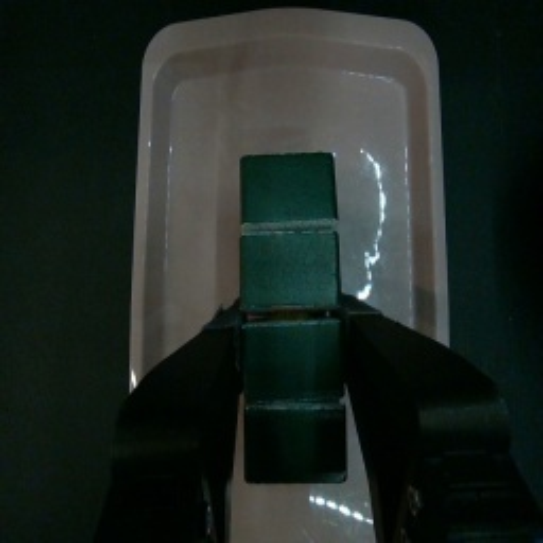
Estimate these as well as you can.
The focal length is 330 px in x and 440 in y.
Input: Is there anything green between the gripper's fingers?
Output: Yes, there are green blocks between the fingers.
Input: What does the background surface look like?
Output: A plain, very dark surface
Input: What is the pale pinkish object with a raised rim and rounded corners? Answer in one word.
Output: Tray
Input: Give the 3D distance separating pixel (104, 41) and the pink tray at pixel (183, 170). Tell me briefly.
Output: Looks like 3.1 in.
